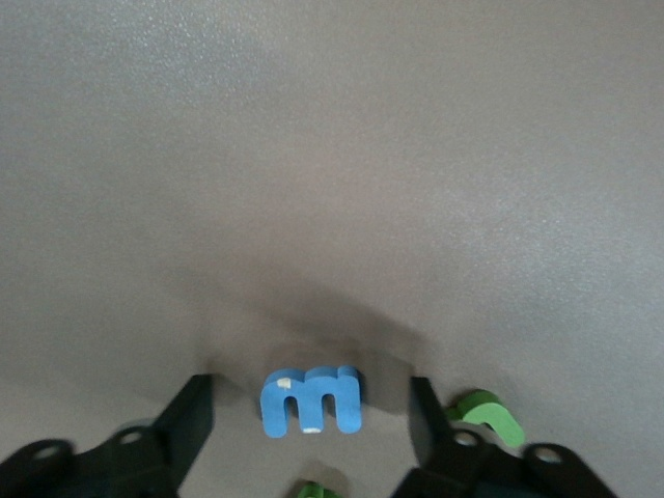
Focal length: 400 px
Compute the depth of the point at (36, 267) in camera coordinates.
0.141 meters.

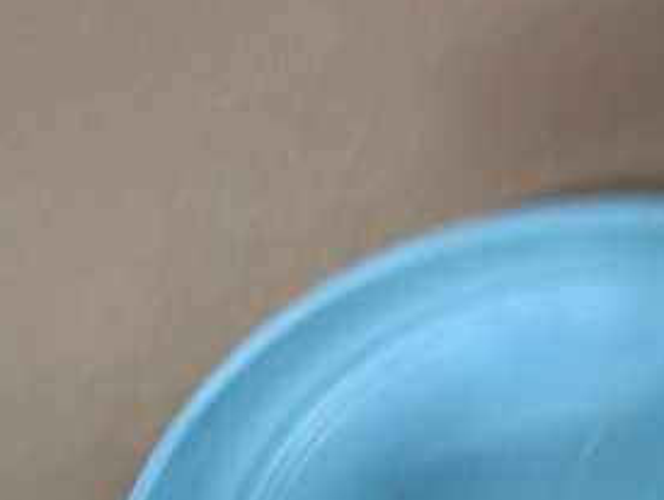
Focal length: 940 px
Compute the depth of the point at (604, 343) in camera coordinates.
0.168 meters.

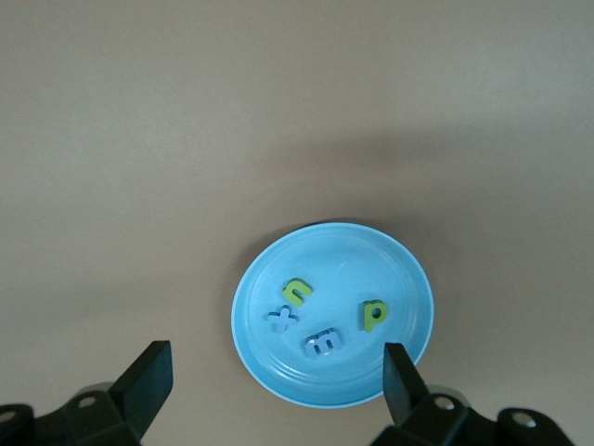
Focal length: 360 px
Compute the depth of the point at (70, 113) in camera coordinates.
0.322 meters.

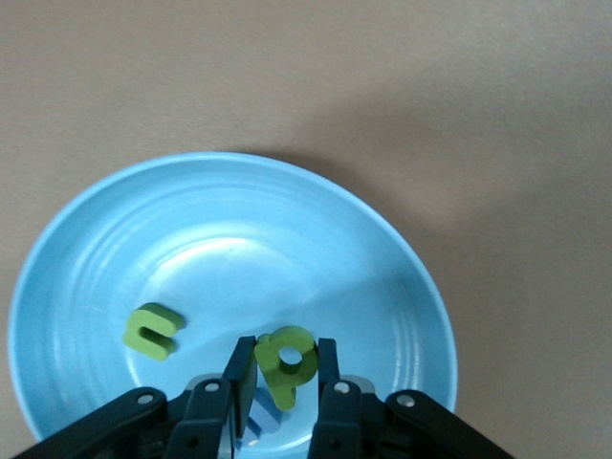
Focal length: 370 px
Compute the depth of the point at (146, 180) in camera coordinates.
0.152 meters.

